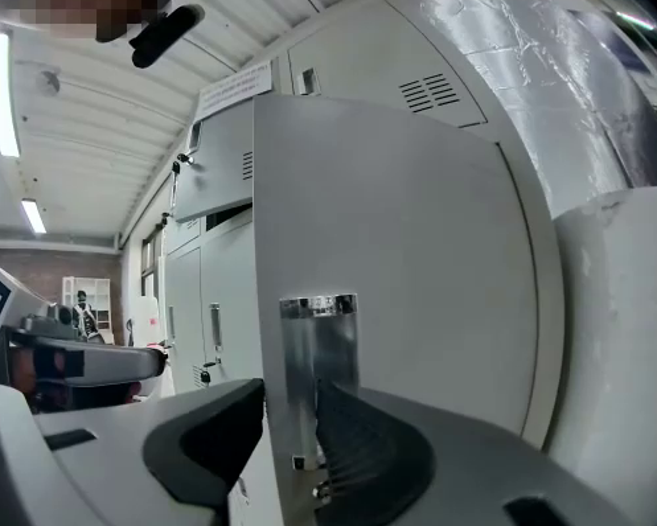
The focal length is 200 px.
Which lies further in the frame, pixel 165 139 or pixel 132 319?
pixel 165 139

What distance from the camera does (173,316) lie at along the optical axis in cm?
50.3

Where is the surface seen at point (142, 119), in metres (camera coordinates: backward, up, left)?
(-1.139, 1.390, 1.621)

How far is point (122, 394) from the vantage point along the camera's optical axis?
0.303 feet

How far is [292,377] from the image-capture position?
0.10m

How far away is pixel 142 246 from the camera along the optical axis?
284.3cm

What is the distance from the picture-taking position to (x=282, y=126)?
0.12m

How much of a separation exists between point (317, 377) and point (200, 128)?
0.57 metres

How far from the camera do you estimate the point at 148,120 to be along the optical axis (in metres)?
1.19

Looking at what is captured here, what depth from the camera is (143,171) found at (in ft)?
5.72

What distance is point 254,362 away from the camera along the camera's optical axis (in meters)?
0.32

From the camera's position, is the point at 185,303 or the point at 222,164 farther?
the point at 185,303

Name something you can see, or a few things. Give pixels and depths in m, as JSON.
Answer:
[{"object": "shiny metal latch plate", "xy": [319, 344], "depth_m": 0.103}]

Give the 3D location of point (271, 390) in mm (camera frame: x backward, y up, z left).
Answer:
(-93, -70, 29)

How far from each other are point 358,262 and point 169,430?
115 mm

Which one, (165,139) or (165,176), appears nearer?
(165,139)

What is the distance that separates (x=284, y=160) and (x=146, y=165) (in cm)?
286.2

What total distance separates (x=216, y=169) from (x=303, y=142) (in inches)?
12.90
